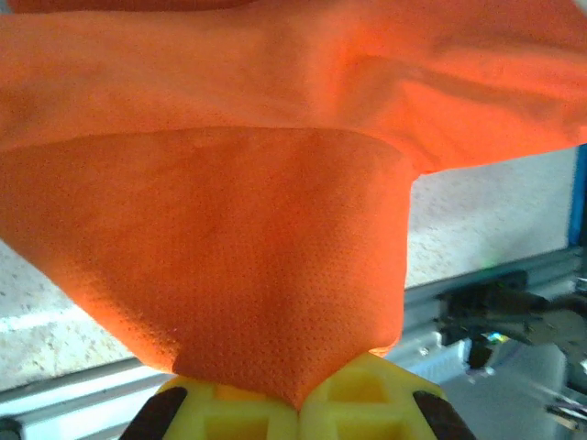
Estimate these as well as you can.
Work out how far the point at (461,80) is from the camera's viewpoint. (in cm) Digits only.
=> 31.0
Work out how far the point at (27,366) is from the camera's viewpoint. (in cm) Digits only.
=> 21.4
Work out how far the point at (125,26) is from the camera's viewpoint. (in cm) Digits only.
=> 18.0
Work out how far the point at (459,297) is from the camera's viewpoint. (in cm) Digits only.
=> 44.7
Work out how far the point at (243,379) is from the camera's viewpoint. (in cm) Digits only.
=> 6.6
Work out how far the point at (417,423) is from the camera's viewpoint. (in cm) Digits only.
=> 5.3
